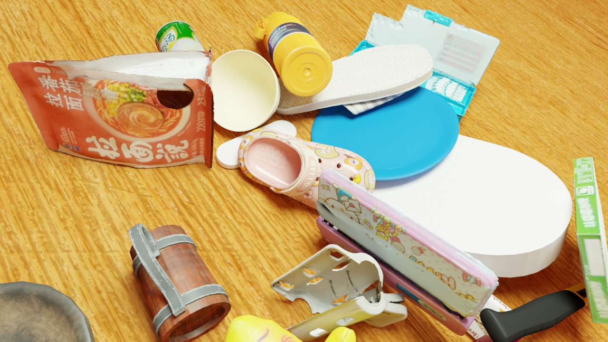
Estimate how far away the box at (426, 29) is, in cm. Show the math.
Opposite edges: (372, 15), (482, 76)
Actual span parallel to the image plane ≈ 22.6 cm
Span in pixels = √((482 - 372)² + (76 - 15)²) = 126 px
Focal length ≈ 440 px
Depth = focal length · actual span / span in pixels = 440 · 22.6 / 126 = 78.9 cm
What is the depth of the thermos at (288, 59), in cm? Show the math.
Opposite edges: (272, 13), (319, 92)
Actual span parallel to the image plane ≈ 14.9 cm
Span in pixels = √((319 - 272)² + (92 - 13)²) = 92 px
Depth = focal length · actual span / span in pixels = 440 · 14.9 / 92 = 71.3 cm
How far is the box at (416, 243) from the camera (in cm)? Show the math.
Opposite edges: (318, 180), (481, 309)
Actual span parallel to the image plane ≈ 23.6 cm
Span in pixels = √((481 - 318)² + (309 - 180)²) = 208 px
Depth = focal length · actual span / span in pixels = 440 · 23.6 / 208 = 49.9 cm
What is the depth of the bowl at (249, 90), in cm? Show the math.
Opposite edges: (244, 49), (244, 132)
Actual span parallel to the image plane ≈ 12.6 cm
Span in pixels = 132 - 49 = 83 px
Depth = focal length · actual span / span in pixels = 440 · 12.6 / 83 = 66.8 cm
